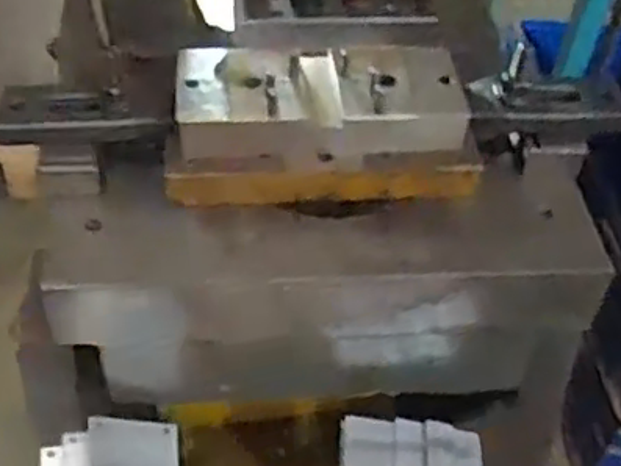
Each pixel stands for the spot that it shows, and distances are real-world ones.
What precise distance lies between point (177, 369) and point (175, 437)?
0.174ft

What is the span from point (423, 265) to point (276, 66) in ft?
0.528

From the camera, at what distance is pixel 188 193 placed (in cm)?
57.1

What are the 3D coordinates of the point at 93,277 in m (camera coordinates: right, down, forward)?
(-0.139, 0.028, 0.566)

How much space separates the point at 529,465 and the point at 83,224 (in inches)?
17.60

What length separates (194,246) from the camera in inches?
22.63

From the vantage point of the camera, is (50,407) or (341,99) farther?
(50,407)

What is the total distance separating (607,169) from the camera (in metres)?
1.038

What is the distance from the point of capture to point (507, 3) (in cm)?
210.4

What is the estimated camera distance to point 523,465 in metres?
0.777

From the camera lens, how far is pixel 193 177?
1.856 feet

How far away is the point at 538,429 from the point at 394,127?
33.2 cm

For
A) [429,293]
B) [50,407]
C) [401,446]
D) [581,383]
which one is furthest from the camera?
[581,383]

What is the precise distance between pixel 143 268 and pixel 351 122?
0.163 meters

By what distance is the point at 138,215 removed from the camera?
58.0 centimetres

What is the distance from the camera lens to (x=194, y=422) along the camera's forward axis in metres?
1.134

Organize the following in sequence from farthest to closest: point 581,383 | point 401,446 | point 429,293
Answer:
1. point 581,383
2. point 401,446
3. point 429,293

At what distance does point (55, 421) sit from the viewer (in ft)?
2.305

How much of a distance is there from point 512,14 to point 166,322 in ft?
5.610

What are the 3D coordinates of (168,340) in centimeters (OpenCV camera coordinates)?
(-9.5, 7.1, 59.2)

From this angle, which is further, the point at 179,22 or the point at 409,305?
the point at 179,22

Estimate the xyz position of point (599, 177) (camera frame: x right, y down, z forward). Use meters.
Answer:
(0.342, -0.066, 1.054)
